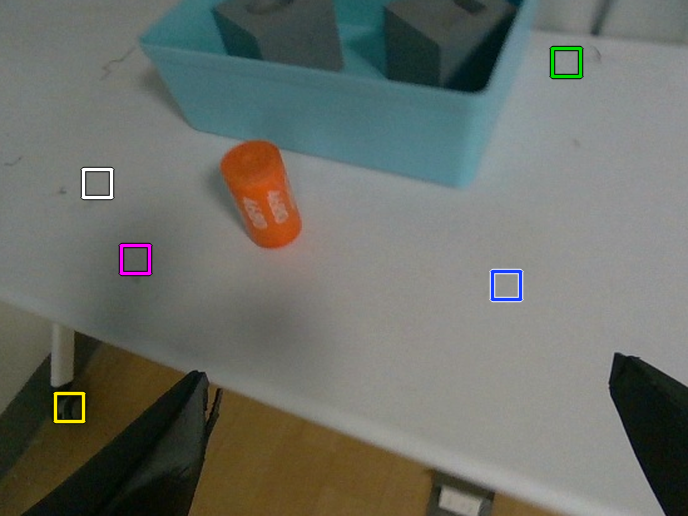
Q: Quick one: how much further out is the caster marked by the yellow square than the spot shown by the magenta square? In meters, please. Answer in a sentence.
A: It's 0.795 metres farther away.
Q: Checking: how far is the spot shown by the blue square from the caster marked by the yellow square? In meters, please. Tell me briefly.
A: Roughly 1.226 metres.
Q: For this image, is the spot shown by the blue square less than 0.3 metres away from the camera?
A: No
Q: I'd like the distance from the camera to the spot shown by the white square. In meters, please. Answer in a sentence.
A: It's about 0.506 metres away.
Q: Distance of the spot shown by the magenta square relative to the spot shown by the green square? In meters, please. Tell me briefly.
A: ~0.471 metres
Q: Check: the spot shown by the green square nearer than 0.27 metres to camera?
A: No
